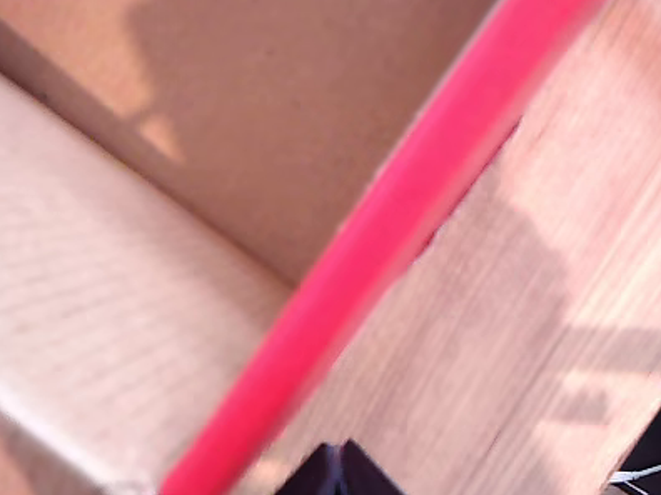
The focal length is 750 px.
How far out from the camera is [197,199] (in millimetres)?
199

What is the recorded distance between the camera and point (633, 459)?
0.738 m

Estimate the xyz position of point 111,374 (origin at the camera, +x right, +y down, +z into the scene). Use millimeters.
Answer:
(-30, 17, 102)

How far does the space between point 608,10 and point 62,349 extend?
0.138 meters

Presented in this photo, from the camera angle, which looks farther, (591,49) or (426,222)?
(591,49)

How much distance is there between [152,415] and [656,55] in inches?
5.42

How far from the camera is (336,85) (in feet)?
0.620

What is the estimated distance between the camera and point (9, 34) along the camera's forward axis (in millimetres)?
205

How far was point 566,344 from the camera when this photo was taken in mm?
182

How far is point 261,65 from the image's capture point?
0.192 m

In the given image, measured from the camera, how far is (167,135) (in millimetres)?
199

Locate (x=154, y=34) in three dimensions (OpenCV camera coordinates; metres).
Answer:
(-0.045, -0.054, 0.197)

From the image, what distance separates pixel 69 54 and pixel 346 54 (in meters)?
0.074

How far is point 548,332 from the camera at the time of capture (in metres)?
0.182

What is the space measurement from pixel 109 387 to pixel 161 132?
0.113 meters

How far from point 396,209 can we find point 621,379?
12.6cm

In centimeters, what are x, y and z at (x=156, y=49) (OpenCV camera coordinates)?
(-4.5, -5.1, 19.8)

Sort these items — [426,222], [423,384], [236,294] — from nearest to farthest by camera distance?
[426,222] < [236,294] < [423,384]

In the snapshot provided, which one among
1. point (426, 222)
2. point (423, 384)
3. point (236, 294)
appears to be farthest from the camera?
point (423, 384)

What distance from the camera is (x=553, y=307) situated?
0.182 metres

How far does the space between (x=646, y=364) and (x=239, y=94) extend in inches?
4.70

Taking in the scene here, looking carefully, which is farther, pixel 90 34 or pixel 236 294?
pixel 90 34
